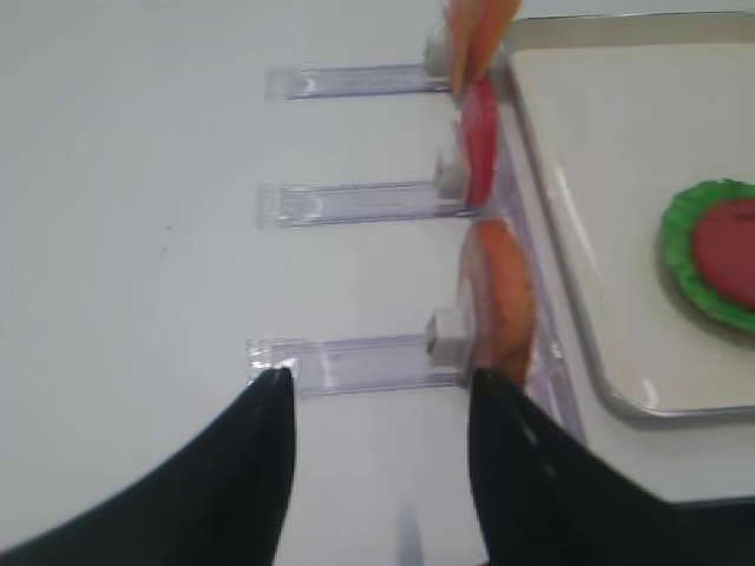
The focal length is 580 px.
Which is closest to the pincers, the tomato slice at (479, 160) or the cheese at (477, 30)? The tomato slice
